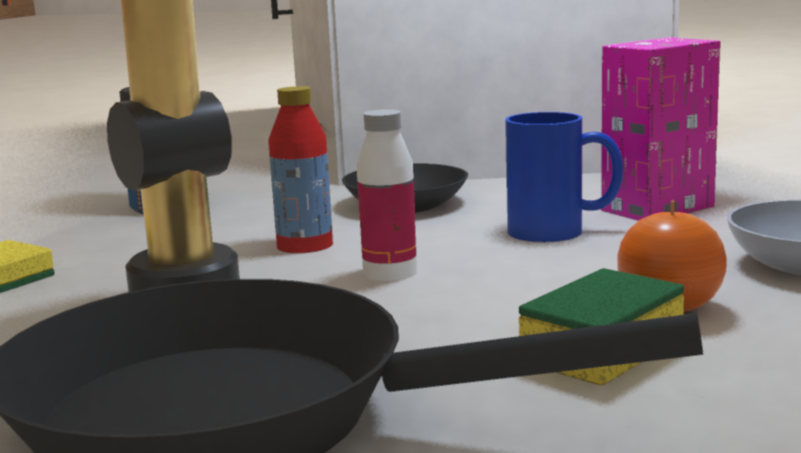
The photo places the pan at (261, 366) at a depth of 26.6 inches.
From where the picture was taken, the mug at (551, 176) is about 36.1 inches away.
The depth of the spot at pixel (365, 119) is 32.6 inches.
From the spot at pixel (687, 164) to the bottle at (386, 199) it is 13.0 inches.
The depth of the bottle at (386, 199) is 32.6 inches.
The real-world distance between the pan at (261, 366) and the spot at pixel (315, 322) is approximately 1.9 inches.
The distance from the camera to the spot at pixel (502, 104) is 46.0 inches.
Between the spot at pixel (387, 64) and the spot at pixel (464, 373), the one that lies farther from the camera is the spot at pixel (387, 64).
